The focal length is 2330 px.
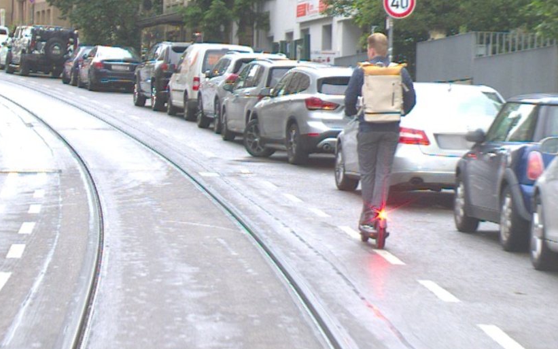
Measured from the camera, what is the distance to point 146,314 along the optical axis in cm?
1447

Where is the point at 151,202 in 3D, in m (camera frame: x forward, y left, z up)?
(27.05, 1.49, -0.32)

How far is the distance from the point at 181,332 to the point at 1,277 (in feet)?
11.3

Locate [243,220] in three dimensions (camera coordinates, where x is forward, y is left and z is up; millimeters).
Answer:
(24049, 363, -463)

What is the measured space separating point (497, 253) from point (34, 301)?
6.49 metres

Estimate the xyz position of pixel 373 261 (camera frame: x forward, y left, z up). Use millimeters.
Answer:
(19043, -772, -703)

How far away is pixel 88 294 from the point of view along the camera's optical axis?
1579 centimetres

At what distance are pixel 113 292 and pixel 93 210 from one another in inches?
365

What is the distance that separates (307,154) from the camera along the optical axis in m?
37.8

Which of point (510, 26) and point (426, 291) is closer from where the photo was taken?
point (426, 291)

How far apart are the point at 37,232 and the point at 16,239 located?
4.18 feet

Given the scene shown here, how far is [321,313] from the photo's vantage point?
14.6m

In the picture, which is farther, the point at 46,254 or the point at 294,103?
the point at 294,103

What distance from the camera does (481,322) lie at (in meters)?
14.7

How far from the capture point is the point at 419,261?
63.4 feet

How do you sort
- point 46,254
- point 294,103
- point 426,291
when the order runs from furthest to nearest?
point 294,103 → point 46,254 → point 426,291

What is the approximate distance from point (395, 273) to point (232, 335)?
179 inches

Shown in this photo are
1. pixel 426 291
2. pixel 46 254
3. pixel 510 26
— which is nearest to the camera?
pixel 426 291

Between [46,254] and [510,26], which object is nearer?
[46,254]

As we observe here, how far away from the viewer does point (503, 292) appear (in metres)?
16.8

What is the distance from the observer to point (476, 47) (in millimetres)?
44395

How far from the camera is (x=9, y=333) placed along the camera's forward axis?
13.6 metres

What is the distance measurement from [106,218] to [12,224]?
1.44 metres
